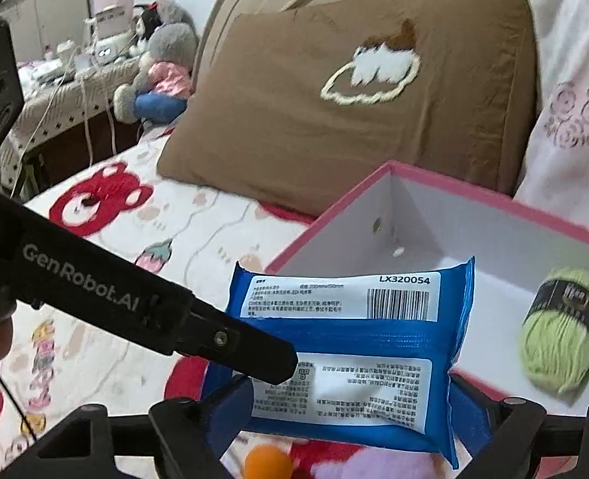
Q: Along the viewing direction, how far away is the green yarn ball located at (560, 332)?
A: 0.273 m
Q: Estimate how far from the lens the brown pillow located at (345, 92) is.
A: 0.500 m
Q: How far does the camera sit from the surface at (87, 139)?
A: 1.154 m
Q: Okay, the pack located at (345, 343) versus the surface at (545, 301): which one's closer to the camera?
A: the pack located at (345, 343)
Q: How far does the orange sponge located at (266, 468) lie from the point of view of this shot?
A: 0.276 m
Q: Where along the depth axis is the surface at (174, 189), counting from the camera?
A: 0.713 m
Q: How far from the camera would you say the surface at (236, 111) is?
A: 0.631 m
